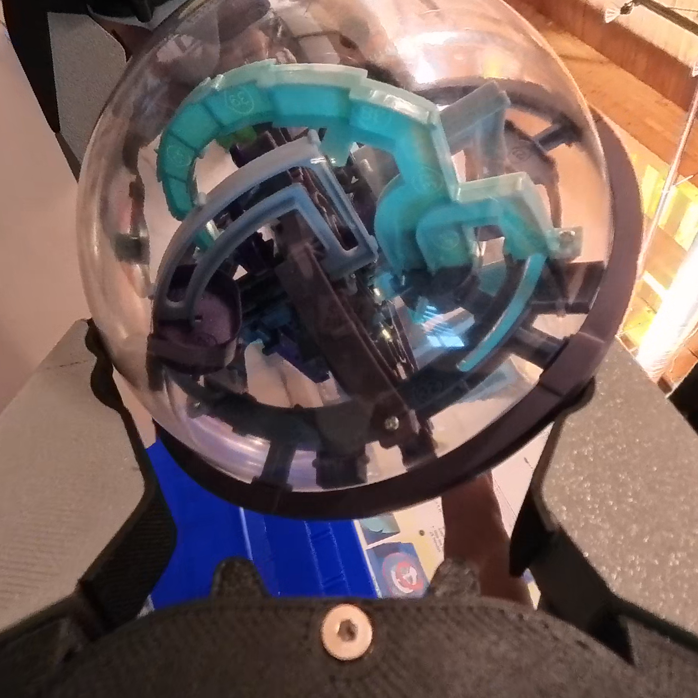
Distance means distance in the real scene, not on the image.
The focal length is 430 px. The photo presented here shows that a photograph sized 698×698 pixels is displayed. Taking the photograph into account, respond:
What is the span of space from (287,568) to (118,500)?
1.515 ft

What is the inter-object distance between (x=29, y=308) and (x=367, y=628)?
404mm

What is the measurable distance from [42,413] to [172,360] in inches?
1.04

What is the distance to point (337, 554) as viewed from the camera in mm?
464

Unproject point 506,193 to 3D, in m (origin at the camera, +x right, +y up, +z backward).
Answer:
(0.031, 0.031, -0.084)

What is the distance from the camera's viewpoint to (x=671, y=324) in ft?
10.687

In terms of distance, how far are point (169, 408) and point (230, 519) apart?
23.4 centimetres

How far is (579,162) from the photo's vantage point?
92 millimetres

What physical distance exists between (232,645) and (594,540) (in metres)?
0.053

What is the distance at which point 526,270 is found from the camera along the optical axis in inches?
3.45

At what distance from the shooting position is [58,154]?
1.609 feet

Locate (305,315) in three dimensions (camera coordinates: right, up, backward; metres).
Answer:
(-0.009, 0.007, -0.090)

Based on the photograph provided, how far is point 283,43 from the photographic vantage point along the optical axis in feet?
0.307

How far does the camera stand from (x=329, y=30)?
94 millimetres

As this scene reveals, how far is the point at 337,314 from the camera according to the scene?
0.289 ft

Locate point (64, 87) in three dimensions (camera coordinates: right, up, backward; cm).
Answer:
(-10.2, 9.3, -14.9)

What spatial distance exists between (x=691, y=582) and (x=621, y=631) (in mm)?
13

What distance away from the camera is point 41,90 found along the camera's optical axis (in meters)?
0.148
